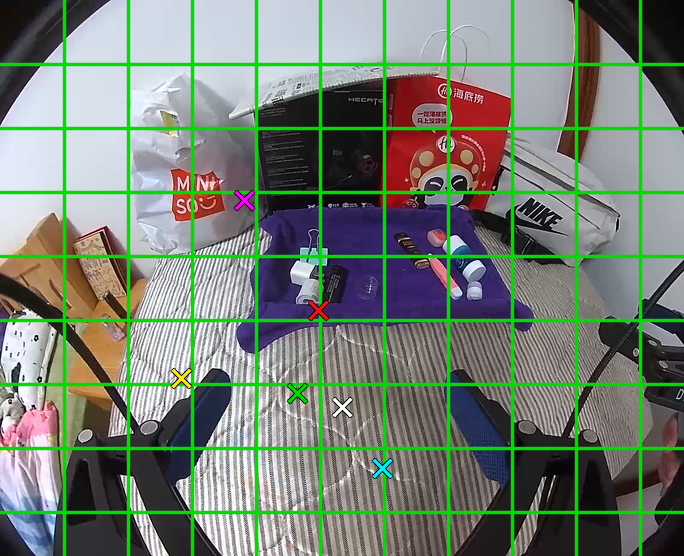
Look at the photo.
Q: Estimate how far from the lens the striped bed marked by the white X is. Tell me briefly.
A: It's roughly 262 mm from the lens.
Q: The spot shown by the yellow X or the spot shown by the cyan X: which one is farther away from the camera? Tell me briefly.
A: Farther: the spot shown by the yellow X
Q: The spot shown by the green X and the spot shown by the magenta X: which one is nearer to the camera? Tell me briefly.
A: The nearer one is the spot shown by the green X.
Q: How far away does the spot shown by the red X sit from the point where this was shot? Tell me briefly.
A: Approximately 303 mm.
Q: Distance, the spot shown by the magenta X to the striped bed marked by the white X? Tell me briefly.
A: The distance is about 354 mm.
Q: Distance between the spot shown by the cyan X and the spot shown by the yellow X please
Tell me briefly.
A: Looks like 257 mm.
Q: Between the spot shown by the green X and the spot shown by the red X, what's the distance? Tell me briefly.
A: About 97 mm, straight-line.
